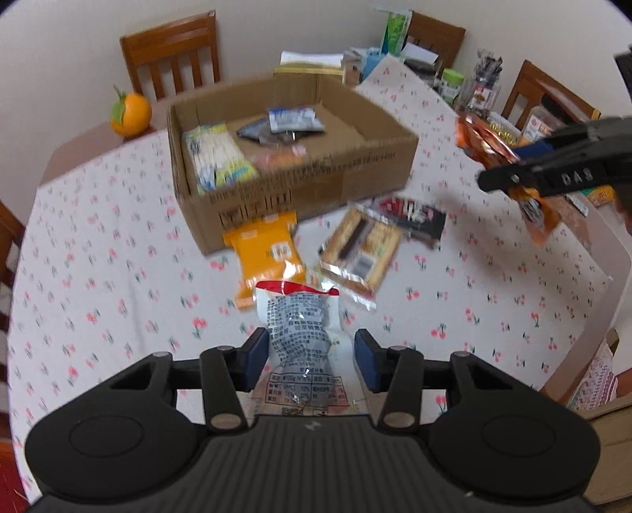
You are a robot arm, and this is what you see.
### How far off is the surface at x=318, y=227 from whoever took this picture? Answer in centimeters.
It's roughly 30.5 cm from the lens.

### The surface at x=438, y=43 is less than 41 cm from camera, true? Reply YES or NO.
NO

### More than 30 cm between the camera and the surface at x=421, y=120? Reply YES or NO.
YES

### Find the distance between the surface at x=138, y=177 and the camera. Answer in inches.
It's 13.9 in away.

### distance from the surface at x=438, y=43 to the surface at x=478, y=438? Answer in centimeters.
That's roughly 159.4 cm.

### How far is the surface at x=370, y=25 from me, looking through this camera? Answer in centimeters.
112.2 cm from the camera.

